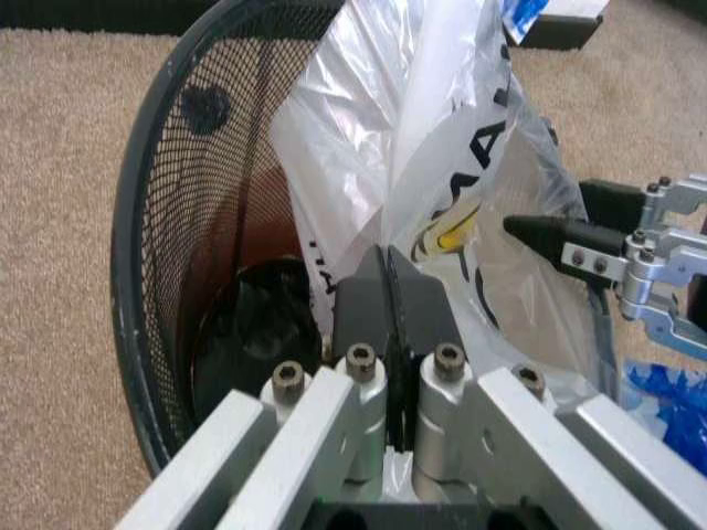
**Question:** Give me the direct distance from the point at (524, 434) to the point at (22, 437). In millimetres, please. No need to be exact.
**Answer:** 405 mm

**Question:** Need the camera-distance difference: the point at (118, 89) minus the point at (524, 434). In millimetres, please. No need to be exact.
**Answer:** 351 mm

**Question:** Need depth of the point at (34, 89) from the camera. In millimetres, please. No need to be exact.
**Answer:** 390 mm

**Question:** Which object lies further away from the lens, the point at (515, 430) or the point at (22, 437)?
**Answer:** the point at (22, 437)

**Question:** Depth reading at the point at (90, 199)? In millimetres, please. No need to be exact.
**Answer:** 375 mm

